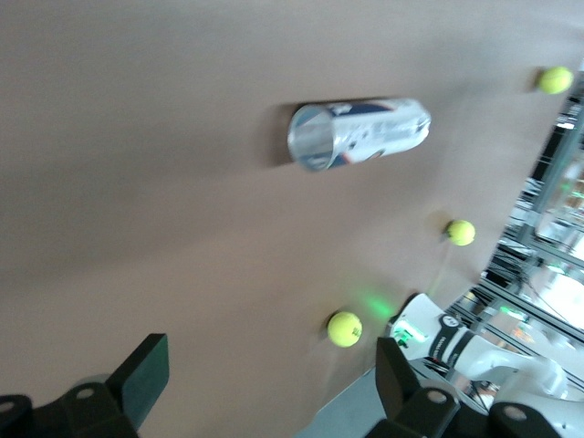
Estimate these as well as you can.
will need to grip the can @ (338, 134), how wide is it 6.8 cm
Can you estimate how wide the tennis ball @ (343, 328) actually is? 6.7 cm
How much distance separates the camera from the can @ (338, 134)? 38.3 cm
